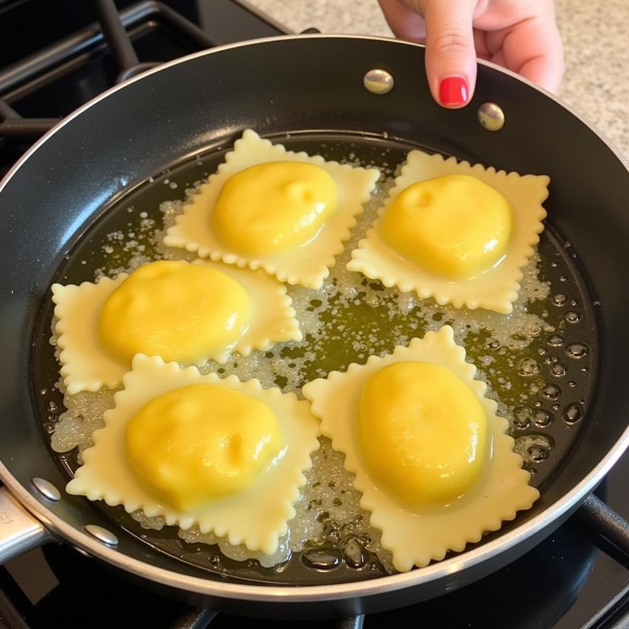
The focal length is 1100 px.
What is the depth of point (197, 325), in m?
0.420
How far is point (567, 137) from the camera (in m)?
0.445
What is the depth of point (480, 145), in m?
0.483
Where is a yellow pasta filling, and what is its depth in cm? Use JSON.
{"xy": [202, 443], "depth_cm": 37.8}
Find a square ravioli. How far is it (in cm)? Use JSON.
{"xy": [203, 452], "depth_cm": 37.6}
